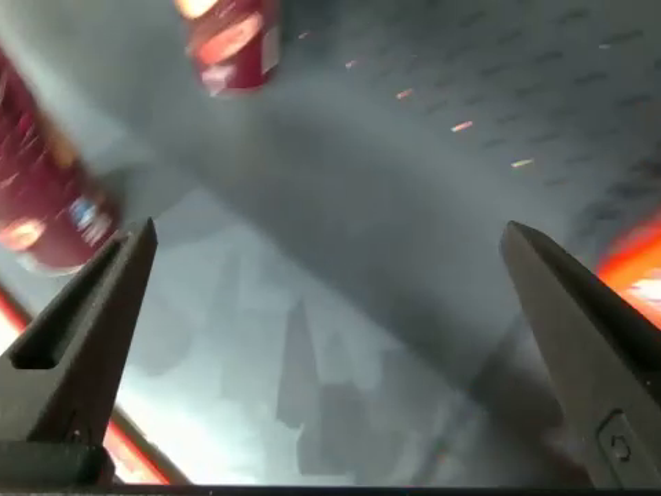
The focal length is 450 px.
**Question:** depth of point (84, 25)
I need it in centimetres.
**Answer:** 38.1cm.

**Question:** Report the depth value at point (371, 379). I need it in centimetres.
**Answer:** 27.0cm.

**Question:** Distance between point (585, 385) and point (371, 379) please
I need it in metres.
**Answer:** 0.188m.

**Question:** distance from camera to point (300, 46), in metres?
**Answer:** 0.378m.

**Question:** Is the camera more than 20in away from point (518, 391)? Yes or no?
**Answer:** No.

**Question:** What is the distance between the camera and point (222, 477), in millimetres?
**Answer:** 242mm.

